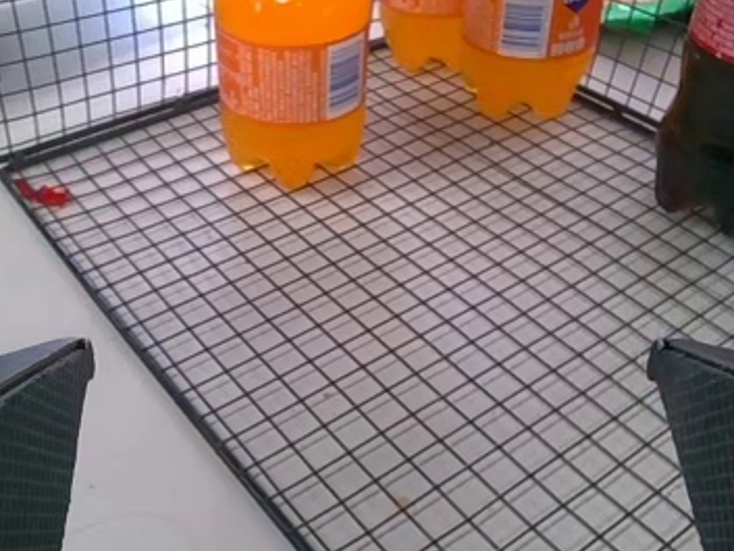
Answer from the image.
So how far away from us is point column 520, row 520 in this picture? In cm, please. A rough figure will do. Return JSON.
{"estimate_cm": 24}
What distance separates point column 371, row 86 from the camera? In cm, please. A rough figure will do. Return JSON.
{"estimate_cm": 43}
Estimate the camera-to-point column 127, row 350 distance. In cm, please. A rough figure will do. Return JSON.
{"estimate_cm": 28}
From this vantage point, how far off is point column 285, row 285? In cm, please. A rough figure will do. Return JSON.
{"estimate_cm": 31}
